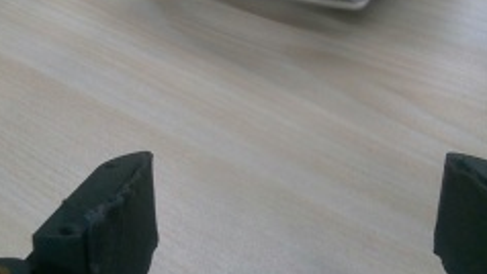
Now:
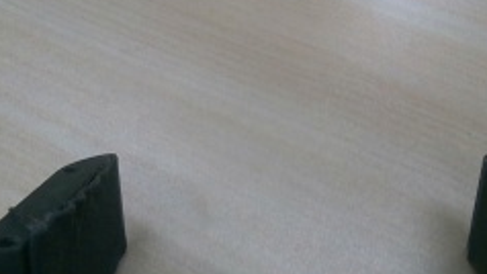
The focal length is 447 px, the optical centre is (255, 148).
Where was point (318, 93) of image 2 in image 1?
out of view
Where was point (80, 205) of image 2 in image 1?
on the gripper
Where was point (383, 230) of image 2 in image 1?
out of view
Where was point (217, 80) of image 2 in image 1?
out of view
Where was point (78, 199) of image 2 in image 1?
on the gripper
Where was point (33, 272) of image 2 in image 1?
on the gripper
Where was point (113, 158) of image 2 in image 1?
on the gripper
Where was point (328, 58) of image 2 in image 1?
out of view
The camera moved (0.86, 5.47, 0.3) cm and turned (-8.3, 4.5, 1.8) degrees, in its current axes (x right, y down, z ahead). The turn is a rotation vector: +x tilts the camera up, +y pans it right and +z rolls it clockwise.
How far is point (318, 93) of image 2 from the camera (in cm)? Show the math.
Same point in image 1: out of view, so can't triangulate
Estimated depth: about 12.3 cm
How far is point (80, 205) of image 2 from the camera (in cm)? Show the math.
Same point in image 1: it moves with the camera, so can't triangulate
Estimated depth: about 7.0 cm
